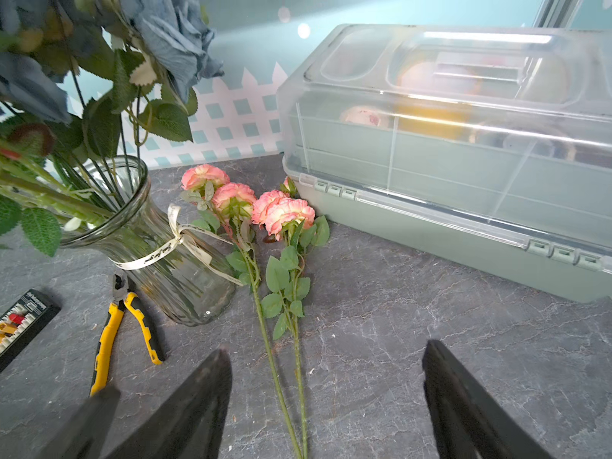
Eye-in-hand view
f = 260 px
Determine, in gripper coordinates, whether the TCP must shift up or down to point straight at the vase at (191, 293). down
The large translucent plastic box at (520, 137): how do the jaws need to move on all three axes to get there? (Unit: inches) 6.5 to the right, 2.0 up, 6.4 forward
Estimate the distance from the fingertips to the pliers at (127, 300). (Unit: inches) 16.8
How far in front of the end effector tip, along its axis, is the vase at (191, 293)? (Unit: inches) 7.2
